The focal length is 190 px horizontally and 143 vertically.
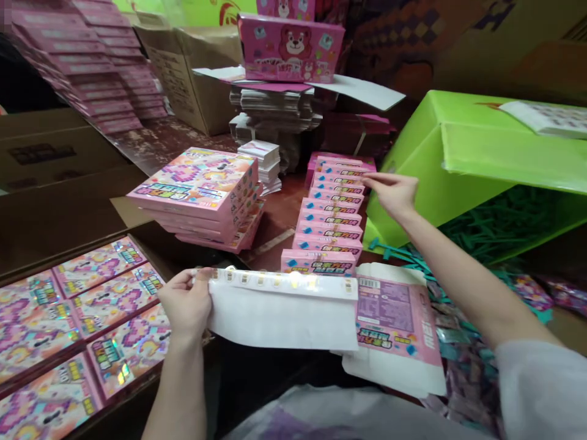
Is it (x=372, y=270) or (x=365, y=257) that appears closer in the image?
(x=372, y=270)

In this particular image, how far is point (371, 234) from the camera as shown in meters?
0.580

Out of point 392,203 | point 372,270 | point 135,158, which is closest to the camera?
point 392,203

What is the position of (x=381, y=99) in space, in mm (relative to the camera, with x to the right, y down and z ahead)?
(221, -401, 491)

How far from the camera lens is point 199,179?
0.298m

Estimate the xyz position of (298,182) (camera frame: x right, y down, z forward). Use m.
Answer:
(0.020, -0.193, 0.750)

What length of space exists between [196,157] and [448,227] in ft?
2.246

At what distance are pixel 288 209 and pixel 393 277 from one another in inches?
15.16

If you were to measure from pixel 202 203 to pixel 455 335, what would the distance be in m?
0.602

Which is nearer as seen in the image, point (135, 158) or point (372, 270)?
point (372, 270)

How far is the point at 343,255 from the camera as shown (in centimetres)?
35.7

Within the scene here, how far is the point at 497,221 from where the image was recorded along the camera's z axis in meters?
0.562

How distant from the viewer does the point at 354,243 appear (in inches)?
14.96

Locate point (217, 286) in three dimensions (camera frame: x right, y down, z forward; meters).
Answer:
(-0.109, 0.127, 0.277)

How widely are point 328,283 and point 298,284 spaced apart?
4.0 cm

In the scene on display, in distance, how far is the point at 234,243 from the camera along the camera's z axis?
0.383m

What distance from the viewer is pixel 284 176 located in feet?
2.458

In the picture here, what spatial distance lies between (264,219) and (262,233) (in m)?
0.060

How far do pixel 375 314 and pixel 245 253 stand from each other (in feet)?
1.154

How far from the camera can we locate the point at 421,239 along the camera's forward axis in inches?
12.07

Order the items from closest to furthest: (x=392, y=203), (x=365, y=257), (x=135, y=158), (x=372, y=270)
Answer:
(x=392, y=203) < (x=372, y=270) < (x=365, y=257) < (x=135, y=158)

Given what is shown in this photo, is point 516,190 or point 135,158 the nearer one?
point 516,190

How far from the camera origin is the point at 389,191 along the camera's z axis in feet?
1.062
